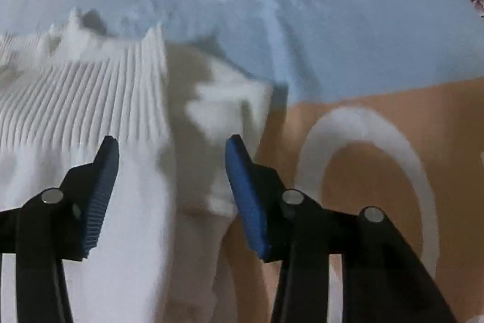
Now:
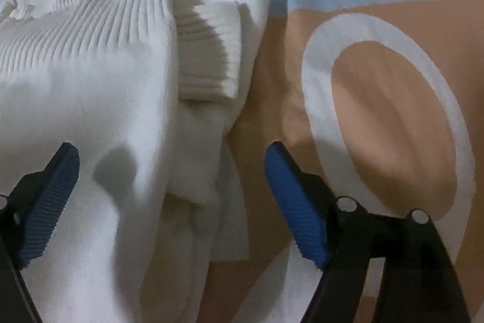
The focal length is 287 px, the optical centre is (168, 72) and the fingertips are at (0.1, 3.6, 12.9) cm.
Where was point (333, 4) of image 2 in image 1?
[333, 94]
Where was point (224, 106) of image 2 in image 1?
[222, 218]
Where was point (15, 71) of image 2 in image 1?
[4, 148]
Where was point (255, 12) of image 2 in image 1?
[257, 112]
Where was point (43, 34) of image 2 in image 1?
[32, 103]
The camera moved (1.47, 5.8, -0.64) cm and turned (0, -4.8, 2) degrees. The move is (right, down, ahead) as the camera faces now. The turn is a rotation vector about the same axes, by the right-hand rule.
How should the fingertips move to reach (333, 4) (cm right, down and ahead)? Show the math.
Same point in image 1: (333, 94)
Lens distortion: too large to triangulate
Depth by eye: about 16.9 cm
Right of the camera: about 11.3 cm
Down from the camera: about -4.7 cm
From the fingertips = (right, down, depth) - fingertips = (11.3, -4.7, 16.9) - (0.1, 3.6, 12.9) = (11.2, -8.3, 4.0) cm
Between the fingers? no
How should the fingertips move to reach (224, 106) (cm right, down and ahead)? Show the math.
Same point in image 1: (222, 218)
Lens distortion: too large to triangulate
Depth by eye: about 13.8 cm
Right of the camera = (x - centre x) * depth / focal length = (224 - 168) * 13.8 / 287 = 2.7 cm
Down from the camera = (y - centre y) * depth / focal length = (106 - 72) * 13.8 / 287 = 1.6 cm
From the fingertips = (right, down, depth) - fingertips = (2.7, 1.6, 13.8) - (0.1, 3.6, 12.9) = (2.6, -2.0, 0.9) cm
Between the fingers? maybe
